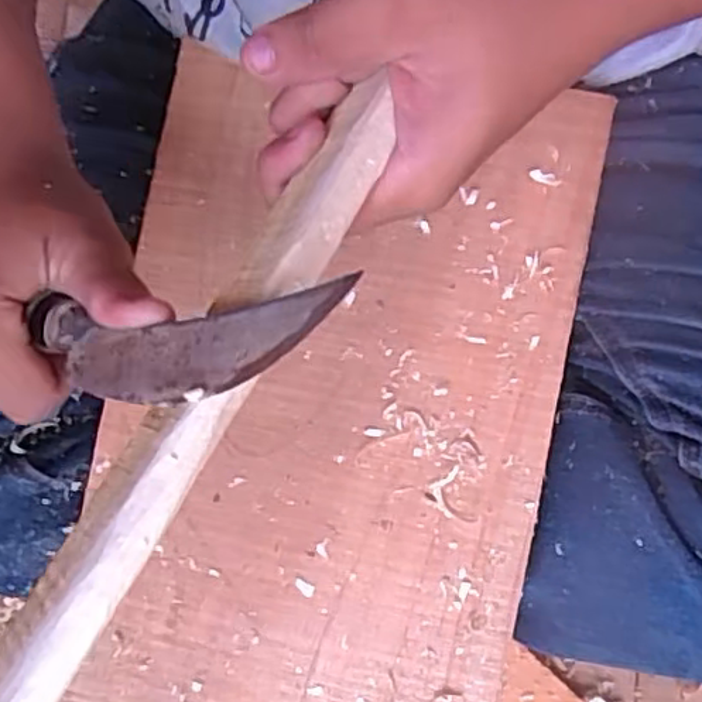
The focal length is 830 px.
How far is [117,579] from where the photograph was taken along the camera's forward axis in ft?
0.670

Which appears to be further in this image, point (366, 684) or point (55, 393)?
point (366, 684)

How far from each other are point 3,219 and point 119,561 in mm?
117

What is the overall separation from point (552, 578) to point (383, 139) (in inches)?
8.69

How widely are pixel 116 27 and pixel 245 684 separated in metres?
0.359

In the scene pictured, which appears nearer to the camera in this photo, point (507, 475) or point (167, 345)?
point (167, 345)

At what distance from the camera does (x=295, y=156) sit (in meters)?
0.249

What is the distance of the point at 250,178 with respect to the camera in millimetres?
390

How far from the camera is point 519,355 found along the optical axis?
359 mm

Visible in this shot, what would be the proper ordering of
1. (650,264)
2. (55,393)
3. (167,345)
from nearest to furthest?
(167,345)
(55,393)
(650,264)

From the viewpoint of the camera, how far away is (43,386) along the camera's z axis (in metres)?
0.267

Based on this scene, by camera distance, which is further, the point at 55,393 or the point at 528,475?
the point at 528,475

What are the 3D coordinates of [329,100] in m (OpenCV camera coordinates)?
(-0.006, -0.076, 0.257)

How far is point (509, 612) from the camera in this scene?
346 millimetres

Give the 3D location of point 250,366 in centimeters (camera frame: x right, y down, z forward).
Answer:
(-2.4, 0.4, 20.5)

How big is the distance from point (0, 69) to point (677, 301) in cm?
28.0

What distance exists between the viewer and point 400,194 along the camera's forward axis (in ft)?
0.803

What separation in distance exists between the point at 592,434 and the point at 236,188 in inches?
7.71

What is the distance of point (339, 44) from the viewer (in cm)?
23.0

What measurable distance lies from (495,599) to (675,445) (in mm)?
99

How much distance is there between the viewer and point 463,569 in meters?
0.351

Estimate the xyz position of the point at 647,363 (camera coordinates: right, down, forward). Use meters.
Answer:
(0.127, 0.006, 0.350)

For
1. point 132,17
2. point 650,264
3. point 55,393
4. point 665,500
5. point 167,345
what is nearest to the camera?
point 167,345
